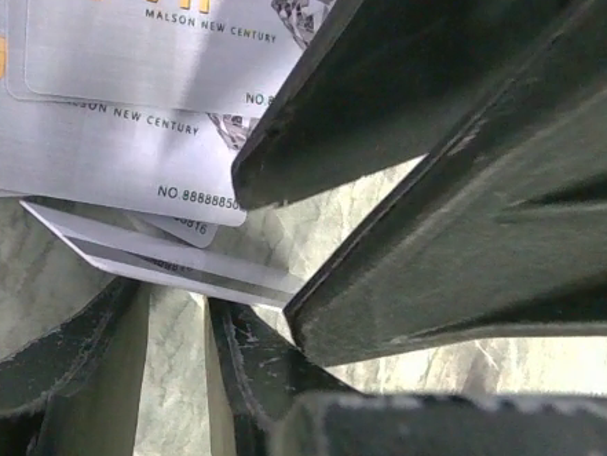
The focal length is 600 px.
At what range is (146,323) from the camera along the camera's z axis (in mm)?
151

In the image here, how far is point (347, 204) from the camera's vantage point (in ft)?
0.638

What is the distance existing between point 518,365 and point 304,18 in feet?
0.607

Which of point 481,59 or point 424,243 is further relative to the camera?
point 481,59

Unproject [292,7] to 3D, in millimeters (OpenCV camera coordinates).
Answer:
(-3, -59, 160)

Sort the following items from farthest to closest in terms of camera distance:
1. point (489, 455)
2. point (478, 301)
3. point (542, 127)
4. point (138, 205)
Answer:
point (138, 205) > point (478, 301) > point (542, 127) > point (489, 455)

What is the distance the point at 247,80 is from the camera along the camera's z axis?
6.06 inches

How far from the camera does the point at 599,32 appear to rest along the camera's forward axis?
7.2 centimetres

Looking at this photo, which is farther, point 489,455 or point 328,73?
point 328,73

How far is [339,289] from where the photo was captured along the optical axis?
0.088 meters

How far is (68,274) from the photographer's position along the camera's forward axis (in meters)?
0.136

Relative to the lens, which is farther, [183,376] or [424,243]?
[183,376]

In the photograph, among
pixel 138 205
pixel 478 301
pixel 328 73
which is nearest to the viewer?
pixel 478 301

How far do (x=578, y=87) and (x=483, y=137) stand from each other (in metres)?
0.012

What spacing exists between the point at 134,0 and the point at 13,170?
0.156 feet

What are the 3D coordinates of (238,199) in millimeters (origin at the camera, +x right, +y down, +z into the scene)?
(-14, -6, 128)

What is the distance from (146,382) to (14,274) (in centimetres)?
4.7

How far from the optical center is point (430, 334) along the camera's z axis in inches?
3.81

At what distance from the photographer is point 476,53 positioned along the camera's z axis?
12.3 centimetres

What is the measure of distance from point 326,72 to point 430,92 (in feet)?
0.076

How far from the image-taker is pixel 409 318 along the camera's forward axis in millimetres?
93

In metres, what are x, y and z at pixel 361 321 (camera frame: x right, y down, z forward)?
(0.008, 0.014, 0.091)
